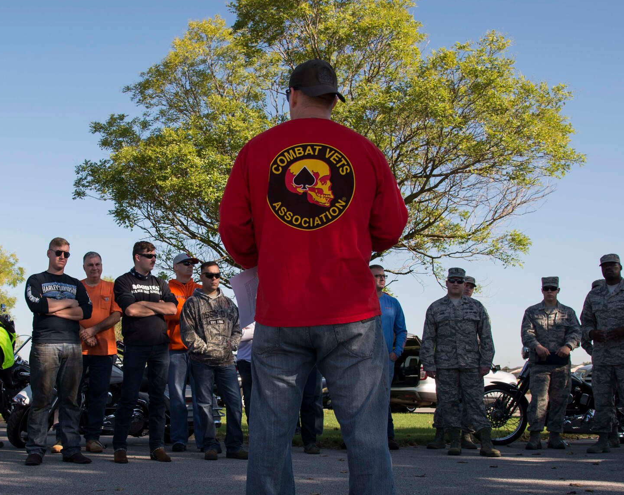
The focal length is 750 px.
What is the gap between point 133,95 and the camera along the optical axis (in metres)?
25.5

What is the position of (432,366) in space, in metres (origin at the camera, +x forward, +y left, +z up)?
(8.97, -1.44, -1.42)

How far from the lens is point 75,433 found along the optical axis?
7.38 metres

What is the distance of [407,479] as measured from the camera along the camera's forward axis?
601 centimetres

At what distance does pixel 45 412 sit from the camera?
733 cm

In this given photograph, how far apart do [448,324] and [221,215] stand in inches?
228

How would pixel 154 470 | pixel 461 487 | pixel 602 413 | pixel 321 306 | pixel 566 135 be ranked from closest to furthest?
pixel 321 306
pixel 461 487
pixel 154 470
pixel 602 413
pixel 566 135

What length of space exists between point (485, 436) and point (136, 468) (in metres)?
3.80

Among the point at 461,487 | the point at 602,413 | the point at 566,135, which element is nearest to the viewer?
the point at 461,487

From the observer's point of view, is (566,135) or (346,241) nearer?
(346,241)

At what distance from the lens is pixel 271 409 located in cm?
335

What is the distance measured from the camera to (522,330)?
944 cm

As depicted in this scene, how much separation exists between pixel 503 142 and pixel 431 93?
2.47m

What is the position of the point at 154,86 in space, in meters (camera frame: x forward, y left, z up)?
(25.16, 5.21, 5.31)

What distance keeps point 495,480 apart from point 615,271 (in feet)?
12.4

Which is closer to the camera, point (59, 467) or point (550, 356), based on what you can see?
point (59, 467)

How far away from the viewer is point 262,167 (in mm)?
3433

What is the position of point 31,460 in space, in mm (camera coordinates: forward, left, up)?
(6992, 2611, -1982)

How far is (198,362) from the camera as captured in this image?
8.07 m

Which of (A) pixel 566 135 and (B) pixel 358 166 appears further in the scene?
(A) pixel 566 135

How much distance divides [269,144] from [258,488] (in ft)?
5.07

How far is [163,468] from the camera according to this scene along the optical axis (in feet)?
22.4

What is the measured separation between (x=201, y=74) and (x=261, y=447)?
22.8 meters
